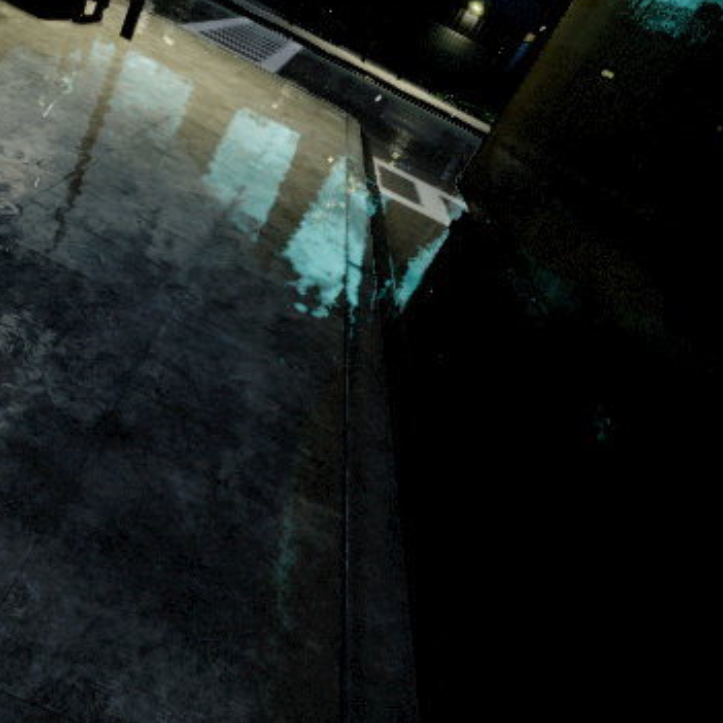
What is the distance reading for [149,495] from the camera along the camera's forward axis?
109 inches

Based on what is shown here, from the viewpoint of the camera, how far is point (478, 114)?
3977 centimetres

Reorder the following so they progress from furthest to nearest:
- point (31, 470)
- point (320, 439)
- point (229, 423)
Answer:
point (320, 439) → point (229, 423) → point (31, 470)

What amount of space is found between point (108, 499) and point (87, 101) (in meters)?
5.66

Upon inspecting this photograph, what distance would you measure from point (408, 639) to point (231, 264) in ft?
10.5

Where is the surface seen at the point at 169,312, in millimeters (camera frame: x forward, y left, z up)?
(4075, 1239, 316)

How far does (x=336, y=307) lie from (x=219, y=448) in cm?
245

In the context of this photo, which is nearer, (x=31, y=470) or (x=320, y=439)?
(x=31, y=470)

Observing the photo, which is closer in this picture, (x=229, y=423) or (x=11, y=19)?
(x=229, y=423)

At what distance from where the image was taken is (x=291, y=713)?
2373 mm

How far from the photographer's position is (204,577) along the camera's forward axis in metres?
2.61

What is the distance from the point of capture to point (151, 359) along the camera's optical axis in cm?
357

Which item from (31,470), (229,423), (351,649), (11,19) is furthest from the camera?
(11,19)

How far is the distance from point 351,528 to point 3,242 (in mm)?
2653

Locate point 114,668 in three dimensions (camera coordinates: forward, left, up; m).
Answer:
(2.12, 0.82, -1.01)

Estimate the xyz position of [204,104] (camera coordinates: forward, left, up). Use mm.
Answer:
(9264, 2322, 3802)

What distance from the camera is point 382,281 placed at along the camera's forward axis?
727cm

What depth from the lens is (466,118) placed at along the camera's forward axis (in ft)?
108

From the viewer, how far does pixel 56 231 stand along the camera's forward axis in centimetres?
414

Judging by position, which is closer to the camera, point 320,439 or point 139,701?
point 139,701

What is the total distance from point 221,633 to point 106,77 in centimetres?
767

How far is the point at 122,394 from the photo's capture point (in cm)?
320

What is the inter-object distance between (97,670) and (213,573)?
0.63 m
